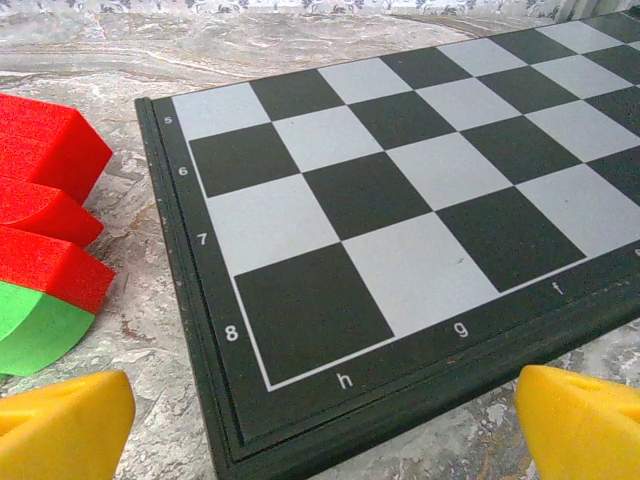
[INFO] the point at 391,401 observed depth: 10.6 cm
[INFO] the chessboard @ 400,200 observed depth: 15.5 cm
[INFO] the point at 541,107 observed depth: 20.0 cm
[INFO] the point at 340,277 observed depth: 13.1 cm
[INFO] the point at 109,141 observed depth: 23.9 cm
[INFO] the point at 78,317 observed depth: 14.9 cm
